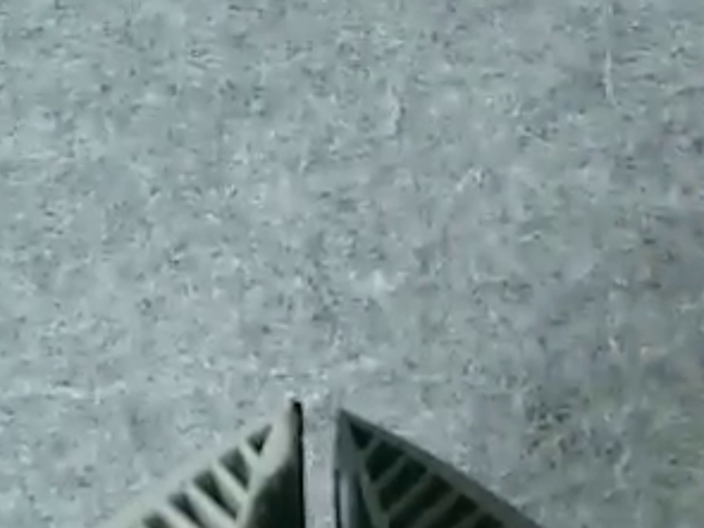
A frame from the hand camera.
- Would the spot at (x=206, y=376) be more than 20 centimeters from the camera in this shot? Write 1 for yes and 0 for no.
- 1
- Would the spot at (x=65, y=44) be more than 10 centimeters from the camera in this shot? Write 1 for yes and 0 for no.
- 1
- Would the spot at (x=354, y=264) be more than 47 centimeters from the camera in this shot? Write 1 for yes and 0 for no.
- 0
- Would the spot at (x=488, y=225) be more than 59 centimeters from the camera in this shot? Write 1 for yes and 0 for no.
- 0
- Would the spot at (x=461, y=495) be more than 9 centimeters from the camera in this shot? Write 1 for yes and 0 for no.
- 1
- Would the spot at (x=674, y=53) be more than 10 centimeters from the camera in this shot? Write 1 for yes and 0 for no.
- 1
